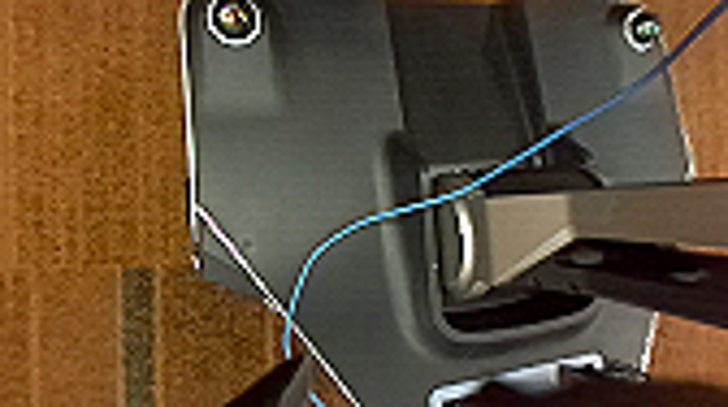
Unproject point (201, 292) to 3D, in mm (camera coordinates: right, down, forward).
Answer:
(-274, 150, 664)

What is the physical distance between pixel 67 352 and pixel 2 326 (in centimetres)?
9.9

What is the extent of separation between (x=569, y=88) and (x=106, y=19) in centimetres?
71.7

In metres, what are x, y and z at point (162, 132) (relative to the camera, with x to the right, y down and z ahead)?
(-0.336, -0.120, 0.656)

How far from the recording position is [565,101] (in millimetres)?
501

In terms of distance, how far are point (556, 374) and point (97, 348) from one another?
2.194 ft

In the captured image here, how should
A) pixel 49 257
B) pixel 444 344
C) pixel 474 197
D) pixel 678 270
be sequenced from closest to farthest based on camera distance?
pixel 678 270 < pixel 474 197 < pixel 444 344 < pixel 49 257

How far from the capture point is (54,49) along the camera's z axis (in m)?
0.62

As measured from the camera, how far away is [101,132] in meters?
0.64

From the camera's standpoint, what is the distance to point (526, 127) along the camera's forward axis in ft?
1.63

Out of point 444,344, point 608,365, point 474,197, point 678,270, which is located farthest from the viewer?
point 608,365

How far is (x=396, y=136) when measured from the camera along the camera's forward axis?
0.43 meters

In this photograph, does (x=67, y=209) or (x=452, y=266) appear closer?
(x=452, y=266)

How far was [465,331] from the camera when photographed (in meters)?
0.40

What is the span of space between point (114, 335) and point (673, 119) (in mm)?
895

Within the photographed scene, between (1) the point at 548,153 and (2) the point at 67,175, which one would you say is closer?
(1) the point at 548,153

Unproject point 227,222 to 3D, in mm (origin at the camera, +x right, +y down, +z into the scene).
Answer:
(-134, 19, 386)

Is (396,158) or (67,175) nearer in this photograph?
(396,158)

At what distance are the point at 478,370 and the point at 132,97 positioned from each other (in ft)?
2.15

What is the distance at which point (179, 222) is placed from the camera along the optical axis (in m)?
0.66

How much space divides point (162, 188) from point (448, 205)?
508mm

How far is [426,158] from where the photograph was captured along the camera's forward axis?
18.89 inches

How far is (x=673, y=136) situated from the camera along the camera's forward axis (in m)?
0.54
